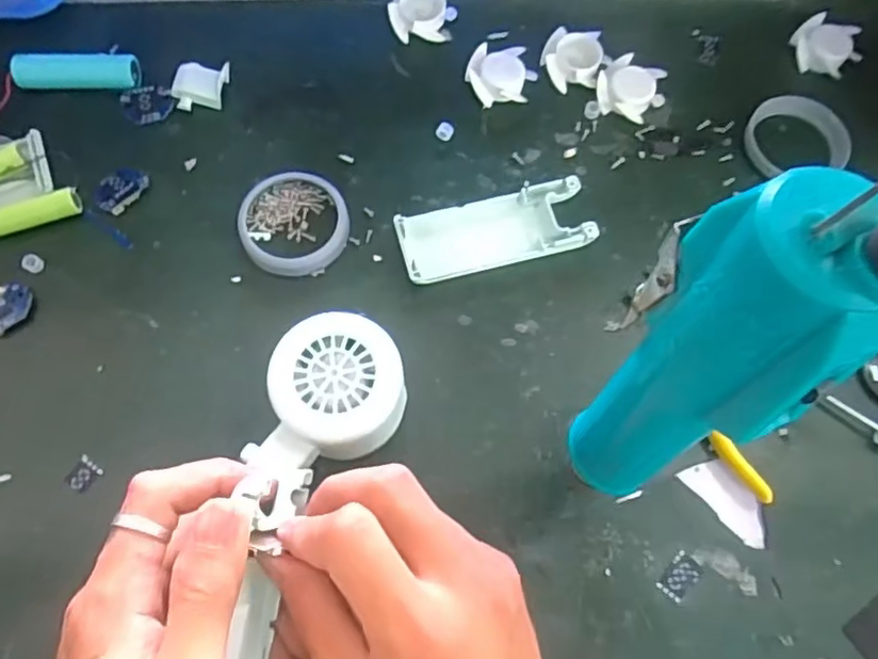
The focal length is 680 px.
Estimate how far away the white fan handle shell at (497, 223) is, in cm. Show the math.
Opposite edges: (406, 268), (596, 222)
Real span ≈ 10.7 cm
Apparent span = √((596 - 406)² + (268 - 222)²) = 195 px
Depth = focal length × real span / apparent span = 680 × 10.7 / 195 = 37.3 cm
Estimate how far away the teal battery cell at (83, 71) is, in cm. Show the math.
Opposite edges: (10, 71), (141, 72)
Real span ≈ 7.5 cm
Apparent span = √((141 - 10)² + (72 - 71)²) = 131 px
Depth = focal length × real span / apparent span = 680 × 7.5 / 131 = 38.9 cm
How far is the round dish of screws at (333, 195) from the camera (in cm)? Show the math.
Opposite edges: (236, 224), (350, 224)
Real span ≈ 6.1 cm
Apparent span = 350 - 236 = 114 px
Depth = focal length × real span / apparent span = 680 × 6.1 / 114 = 36.4 cm
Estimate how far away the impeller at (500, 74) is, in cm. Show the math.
Opposite edges: (485, 41), (485, 108)
Real span ≈ 4.0 cm
Apparent span = 108 - 41 = 67 px
Depth = focal length × real span / apparent span = 680 × 4.0 / 67 = 40.6 cm
